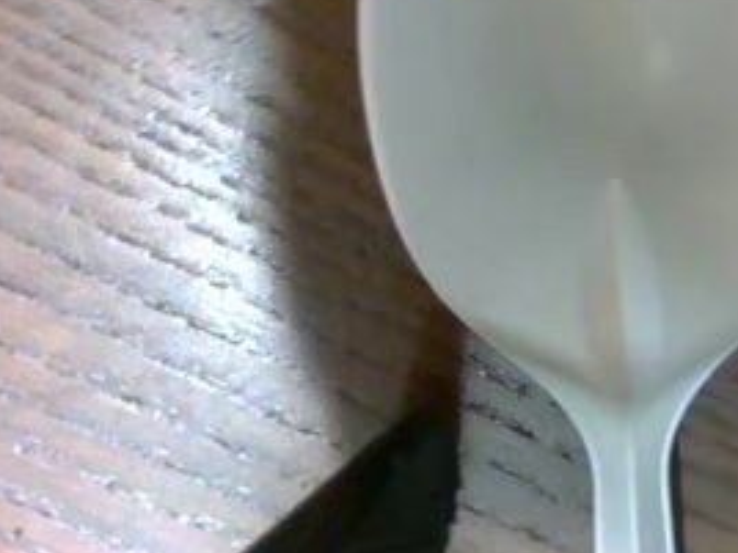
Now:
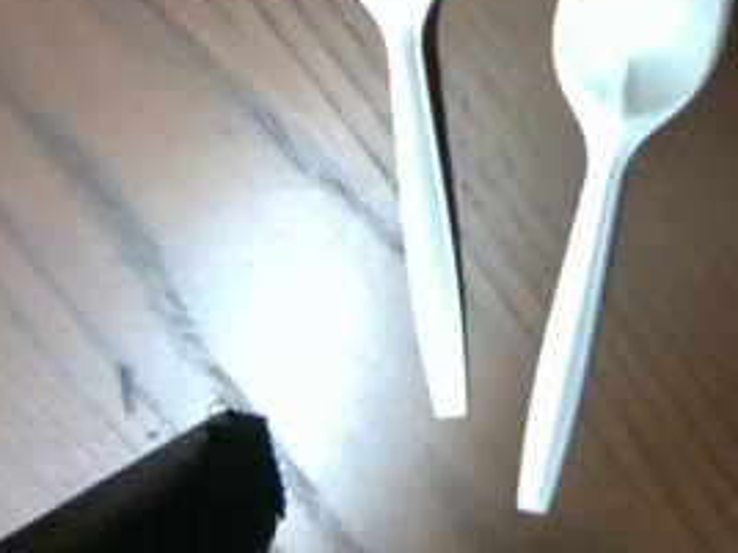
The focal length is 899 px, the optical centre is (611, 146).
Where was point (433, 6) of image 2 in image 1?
out of view
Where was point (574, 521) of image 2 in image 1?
out of view
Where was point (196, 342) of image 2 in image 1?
out of view
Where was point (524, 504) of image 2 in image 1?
out of view
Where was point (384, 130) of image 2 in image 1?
out of view
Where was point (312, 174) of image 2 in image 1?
out of view
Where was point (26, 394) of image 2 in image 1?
out of view
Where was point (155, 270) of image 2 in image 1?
out of view
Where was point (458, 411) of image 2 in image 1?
out of view
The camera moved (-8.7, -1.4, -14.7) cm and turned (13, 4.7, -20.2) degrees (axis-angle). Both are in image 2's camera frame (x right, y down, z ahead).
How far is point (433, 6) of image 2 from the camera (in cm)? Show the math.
In image 1: out of view, so can't triangulate
Depth by eye ≈ 20.9 cm
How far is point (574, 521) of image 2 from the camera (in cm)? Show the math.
In image 1: out of view, so can't triangulate
Depth by eye ≈ 23.8 cm
